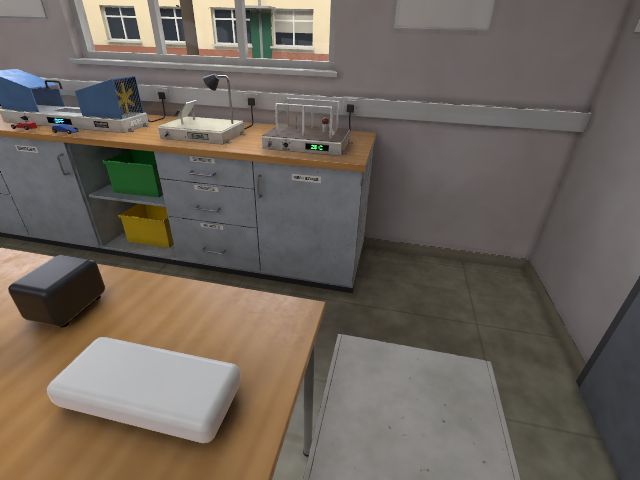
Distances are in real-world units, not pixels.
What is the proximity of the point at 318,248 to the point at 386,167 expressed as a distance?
0.813 metres

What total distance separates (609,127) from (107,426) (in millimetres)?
2395

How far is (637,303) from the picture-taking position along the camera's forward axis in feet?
4.507

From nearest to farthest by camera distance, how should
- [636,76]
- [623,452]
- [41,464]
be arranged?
[41,464] → [623,452] → [636,76]

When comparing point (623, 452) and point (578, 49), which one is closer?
point (623, 452)

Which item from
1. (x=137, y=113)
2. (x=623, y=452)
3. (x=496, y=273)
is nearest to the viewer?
(x=623, y=452)

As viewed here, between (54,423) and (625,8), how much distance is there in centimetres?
279.3

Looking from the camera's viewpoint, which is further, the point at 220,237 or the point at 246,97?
the point at 246,97

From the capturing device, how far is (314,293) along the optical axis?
2.261 meters

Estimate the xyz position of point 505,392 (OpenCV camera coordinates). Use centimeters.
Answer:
(88.6, 72.8, 166.3)

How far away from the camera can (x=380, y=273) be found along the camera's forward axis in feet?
8.112

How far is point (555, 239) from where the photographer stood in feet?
7.170

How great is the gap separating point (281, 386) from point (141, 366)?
301mm

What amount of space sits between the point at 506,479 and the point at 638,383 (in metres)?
1.045

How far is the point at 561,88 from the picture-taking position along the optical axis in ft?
6.503

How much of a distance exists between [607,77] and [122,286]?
8.211ft

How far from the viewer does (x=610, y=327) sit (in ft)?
5.025

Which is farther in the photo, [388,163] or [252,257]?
[388,163]

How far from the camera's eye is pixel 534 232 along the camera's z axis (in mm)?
2422

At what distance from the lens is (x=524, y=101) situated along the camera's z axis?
205.2cm

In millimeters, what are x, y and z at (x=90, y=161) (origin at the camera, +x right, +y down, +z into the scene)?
(-1501, -513, 2278)

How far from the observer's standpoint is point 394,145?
2.339 m

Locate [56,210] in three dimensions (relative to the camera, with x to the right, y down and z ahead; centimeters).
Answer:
(-179.9, -20.1, 237.8)
